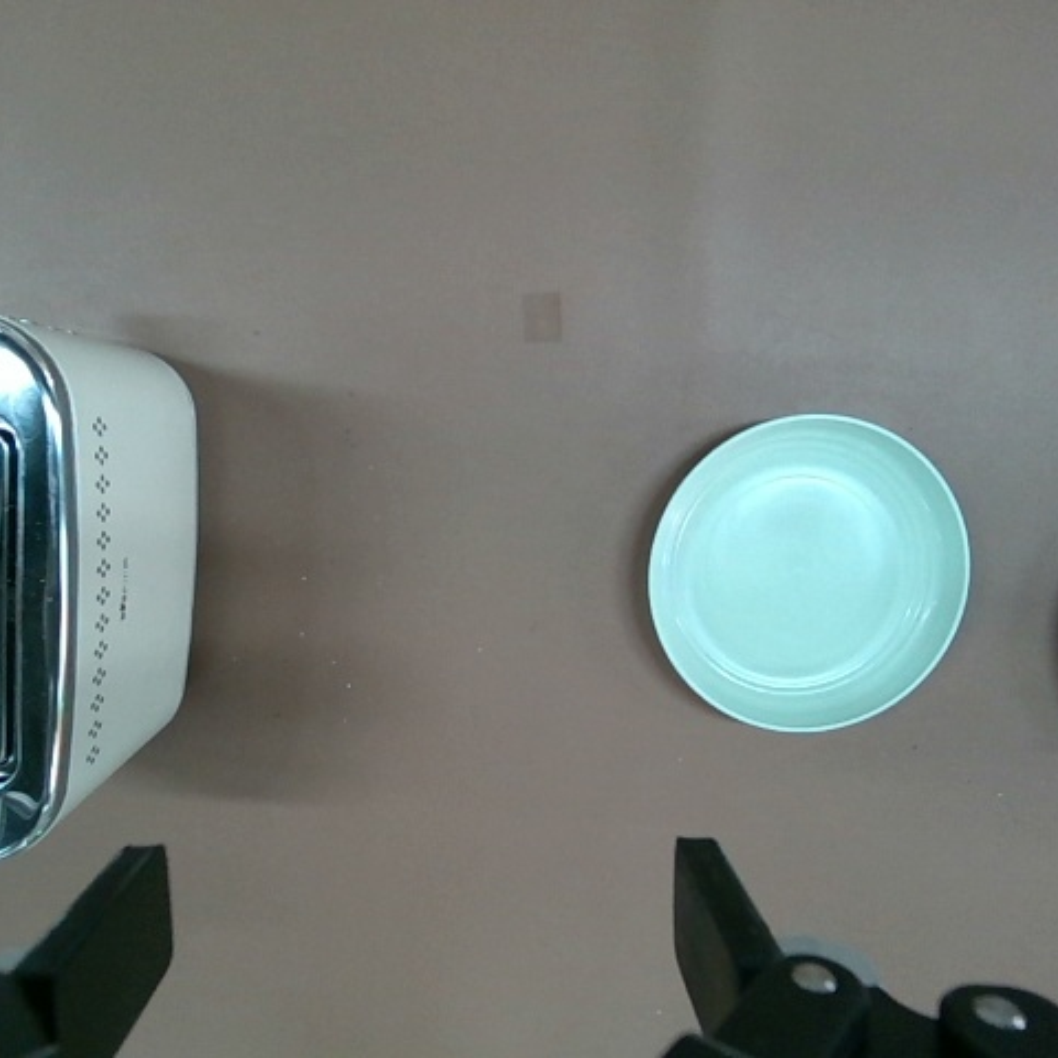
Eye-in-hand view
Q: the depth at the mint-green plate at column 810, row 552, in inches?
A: about 21.2 in
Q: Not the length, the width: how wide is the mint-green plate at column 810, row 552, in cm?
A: about 20.0 cm
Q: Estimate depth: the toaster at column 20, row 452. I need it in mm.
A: about 357 mm
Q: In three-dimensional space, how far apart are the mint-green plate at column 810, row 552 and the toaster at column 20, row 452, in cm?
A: about 44.3 cm
